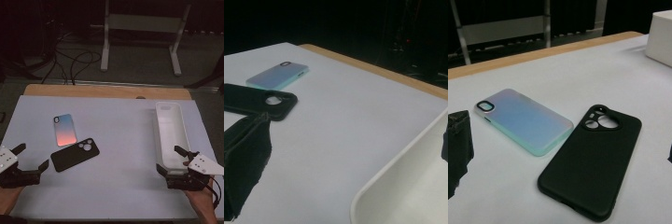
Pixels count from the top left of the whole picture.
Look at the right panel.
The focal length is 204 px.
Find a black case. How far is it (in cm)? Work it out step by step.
Position in the image: (593, 158)
Edge pixels: (564, 144), (625, 174)
Size in pixels = √((625 - 564)² + (174 - 144)²) = 68 px
True size ≈ 7.5 cm
Depth = focal length × true size / size in pixels = 204 × 7.5 / 68 = 22.5 cm
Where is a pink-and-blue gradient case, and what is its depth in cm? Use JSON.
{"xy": [525, 120], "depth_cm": 28.9}
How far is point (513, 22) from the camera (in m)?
1.697
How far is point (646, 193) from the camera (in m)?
0.205
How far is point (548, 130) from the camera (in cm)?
27.7
